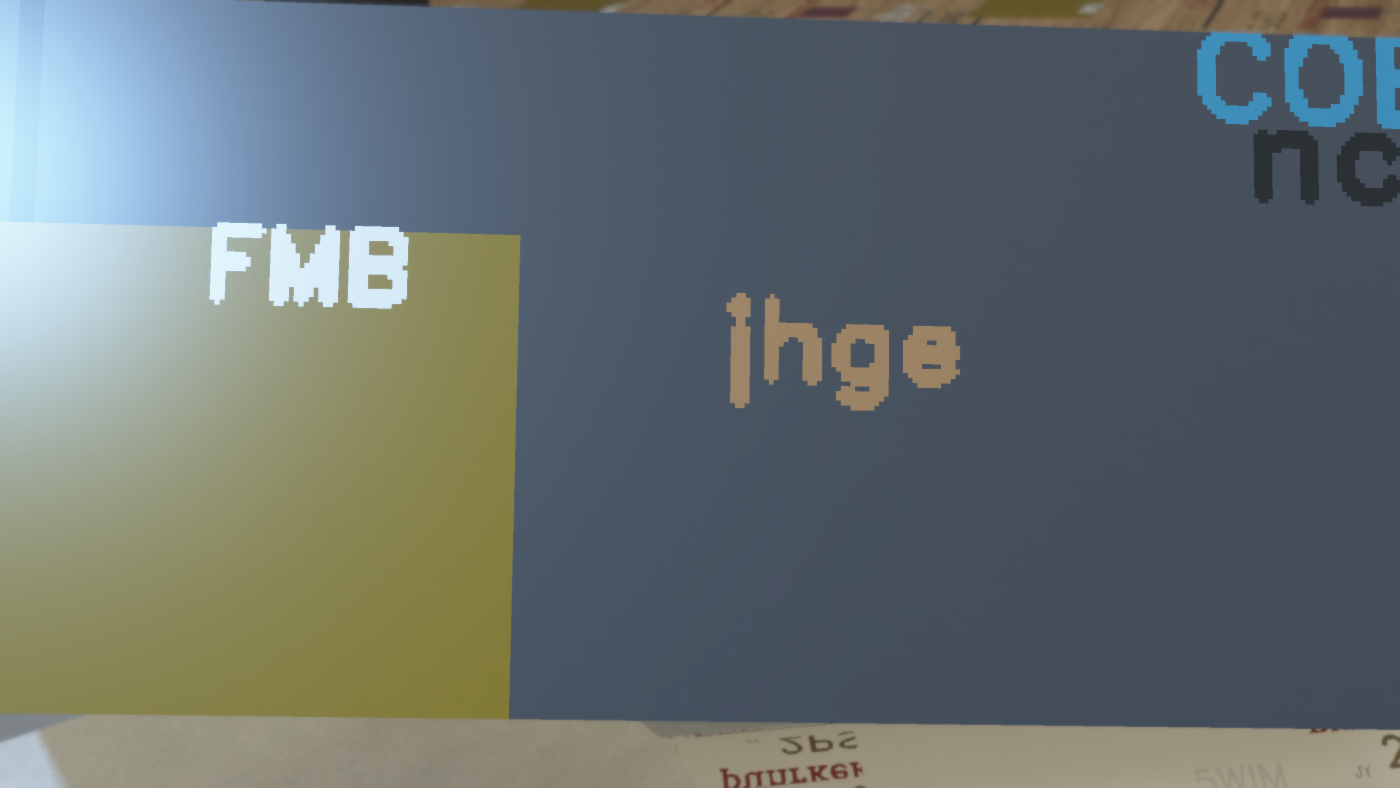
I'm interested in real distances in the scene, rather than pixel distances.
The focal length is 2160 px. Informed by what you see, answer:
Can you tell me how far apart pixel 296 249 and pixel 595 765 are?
0.143 meters

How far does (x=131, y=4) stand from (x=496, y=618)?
0.187ft

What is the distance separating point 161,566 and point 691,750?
0.148 metres

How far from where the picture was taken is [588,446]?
0.562 ft

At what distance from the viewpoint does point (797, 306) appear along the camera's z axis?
174mm

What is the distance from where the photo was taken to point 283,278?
0.562 feet

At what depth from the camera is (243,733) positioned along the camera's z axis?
1.088 feet

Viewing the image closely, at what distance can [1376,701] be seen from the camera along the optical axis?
0.173 metres

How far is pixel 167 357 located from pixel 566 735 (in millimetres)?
150

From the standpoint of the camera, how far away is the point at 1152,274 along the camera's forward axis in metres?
0.176

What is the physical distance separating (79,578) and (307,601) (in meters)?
0.018

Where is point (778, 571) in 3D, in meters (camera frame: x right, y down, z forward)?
(0.006, 0.014, 0.171)

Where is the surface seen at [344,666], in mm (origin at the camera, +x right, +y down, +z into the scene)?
(-28, 21, 168)

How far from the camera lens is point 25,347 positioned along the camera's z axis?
0.169m

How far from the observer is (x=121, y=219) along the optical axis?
0.171 m

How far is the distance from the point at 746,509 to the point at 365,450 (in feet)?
0.100

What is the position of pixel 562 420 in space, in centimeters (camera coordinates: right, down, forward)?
(-1.1, 0.2, 17.1)

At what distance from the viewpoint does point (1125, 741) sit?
298mm
